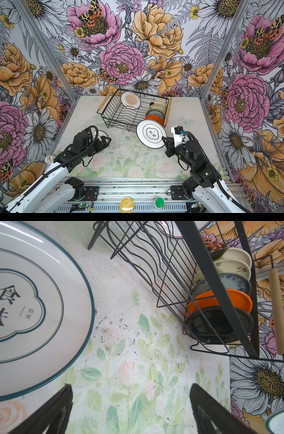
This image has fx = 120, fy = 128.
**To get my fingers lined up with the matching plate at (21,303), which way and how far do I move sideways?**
4.9 in left.

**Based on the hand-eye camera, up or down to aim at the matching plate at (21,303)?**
Up.

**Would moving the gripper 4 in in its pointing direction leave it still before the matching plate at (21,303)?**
Nope.

